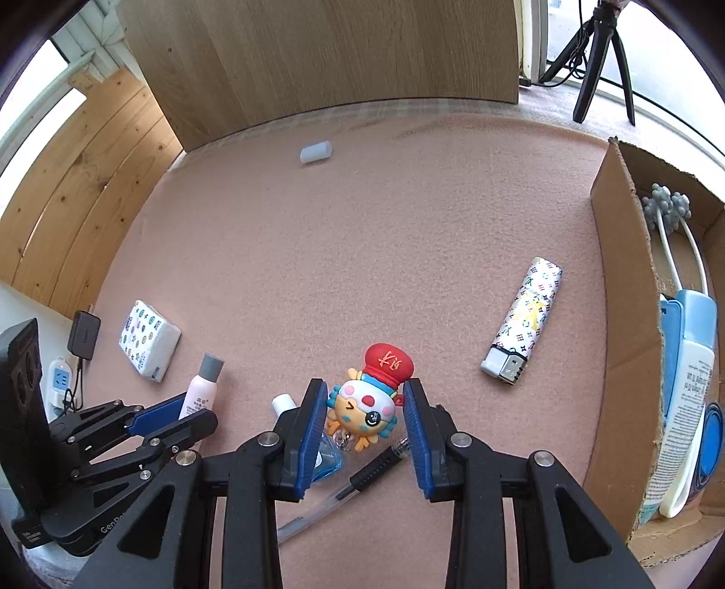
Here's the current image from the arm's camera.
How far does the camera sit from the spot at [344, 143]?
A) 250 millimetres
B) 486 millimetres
A
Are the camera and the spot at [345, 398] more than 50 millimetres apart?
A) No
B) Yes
B
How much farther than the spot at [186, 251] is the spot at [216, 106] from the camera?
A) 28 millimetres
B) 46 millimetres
B
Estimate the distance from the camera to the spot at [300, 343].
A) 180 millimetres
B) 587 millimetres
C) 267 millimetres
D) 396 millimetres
A
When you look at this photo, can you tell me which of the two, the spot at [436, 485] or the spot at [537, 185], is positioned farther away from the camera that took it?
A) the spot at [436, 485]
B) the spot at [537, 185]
B
